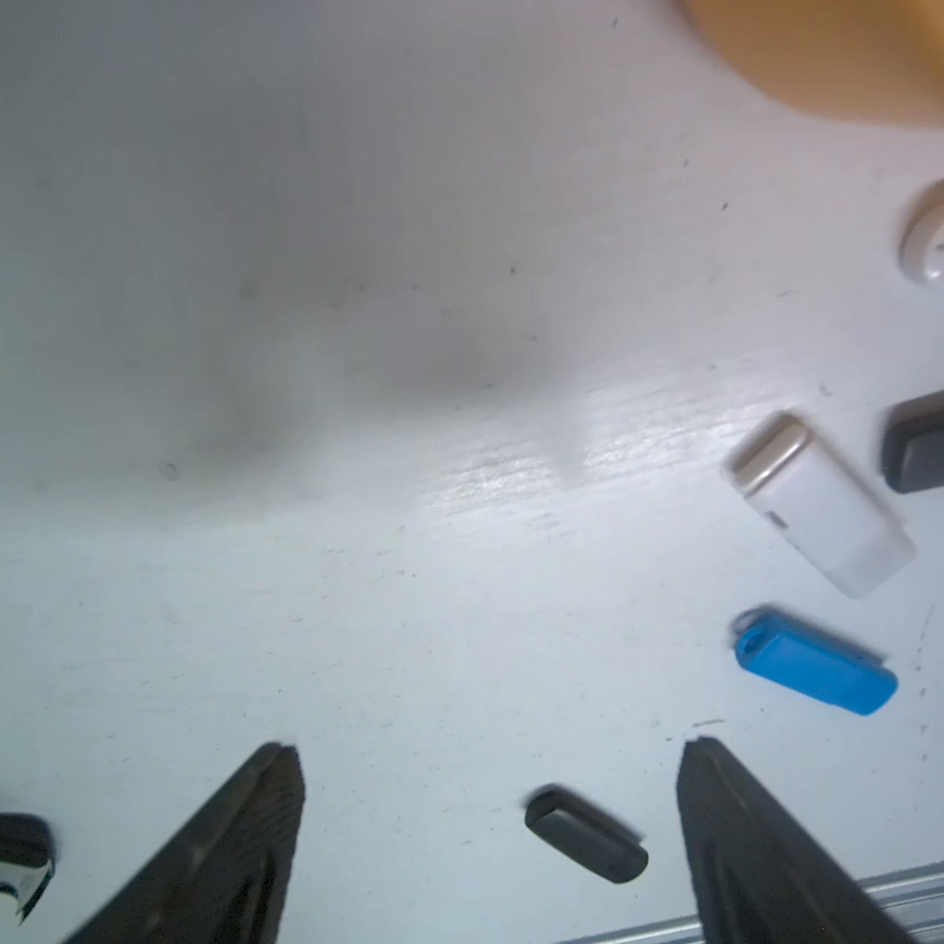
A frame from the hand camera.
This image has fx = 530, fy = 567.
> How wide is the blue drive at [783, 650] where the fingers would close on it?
~18 millimetres
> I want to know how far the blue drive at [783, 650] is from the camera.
~150 millimetres
